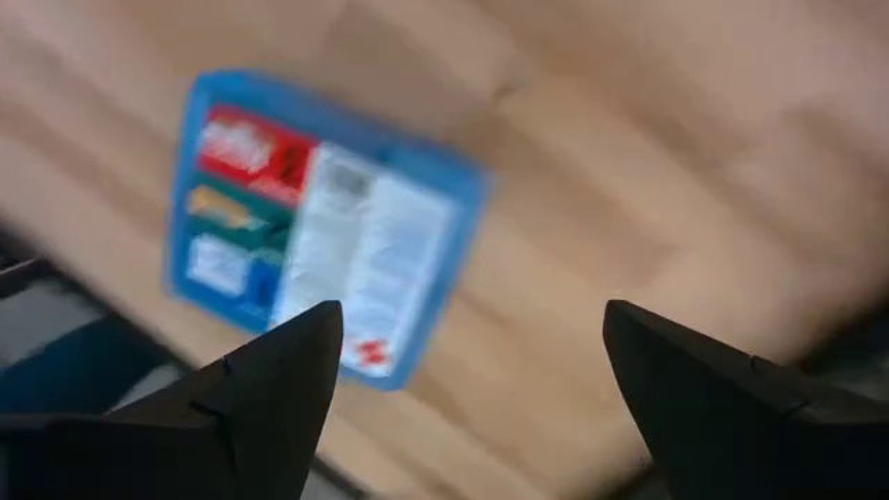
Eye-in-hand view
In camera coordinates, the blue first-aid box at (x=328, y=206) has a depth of 0.22 meters.
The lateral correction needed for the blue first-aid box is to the left.
